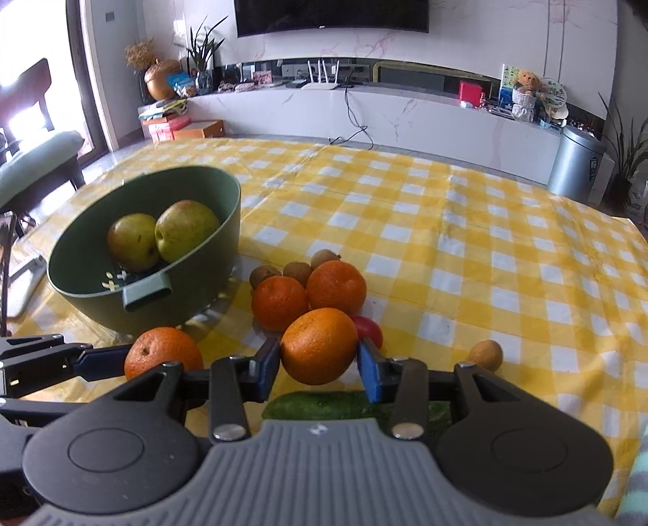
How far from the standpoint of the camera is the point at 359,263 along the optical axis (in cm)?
29.7

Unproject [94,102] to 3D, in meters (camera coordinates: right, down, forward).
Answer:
(-1.973, -1.498, 1.802)

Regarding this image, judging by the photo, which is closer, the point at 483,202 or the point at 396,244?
the point at 396,244

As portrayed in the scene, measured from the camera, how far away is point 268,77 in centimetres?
177.6

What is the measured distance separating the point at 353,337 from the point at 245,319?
0.449ft

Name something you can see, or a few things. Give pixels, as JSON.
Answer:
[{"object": "red tomato", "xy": [369, 330]}, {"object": "cucumber", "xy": [324, 405]}]

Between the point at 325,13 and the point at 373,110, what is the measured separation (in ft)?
2.301

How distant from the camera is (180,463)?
44 millimetres

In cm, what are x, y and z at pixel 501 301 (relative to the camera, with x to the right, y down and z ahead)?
(17.2, 2.8, 25.0)

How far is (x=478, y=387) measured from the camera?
0.263 ft

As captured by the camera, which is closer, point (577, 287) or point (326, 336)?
point (326, 336)

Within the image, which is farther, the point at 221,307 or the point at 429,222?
the point at 429,222

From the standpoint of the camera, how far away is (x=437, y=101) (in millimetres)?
1341

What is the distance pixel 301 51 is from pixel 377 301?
6.496 feet

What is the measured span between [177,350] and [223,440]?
0.105m

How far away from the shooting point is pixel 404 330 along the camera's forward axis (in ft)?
0.772

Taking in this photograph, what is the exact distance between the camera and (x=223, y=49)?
67.62 inches

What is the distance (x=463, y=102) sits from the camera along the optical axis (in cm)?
134.9
